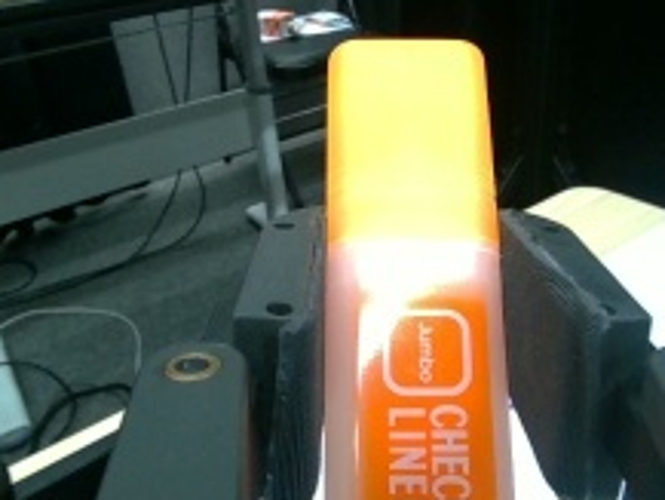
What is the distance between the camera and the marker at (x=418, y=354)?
It's roughly 0.088 m from the lens.

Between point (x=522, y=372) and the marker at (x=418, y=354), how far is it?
Around 0.018 m, point to point.

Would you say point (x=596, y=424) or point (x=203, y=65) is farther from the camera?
My answer is point (x=203, y=65).

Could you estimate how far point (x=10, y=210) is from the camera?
The depth is 1.469 m.

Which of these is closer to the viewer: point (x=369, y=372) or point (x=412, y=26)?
Should be point (x=369, y=372).

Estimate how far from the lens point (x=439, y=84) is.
Approximately 0.105 m.

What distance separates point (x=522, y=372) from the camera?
It's 0.095 m away.

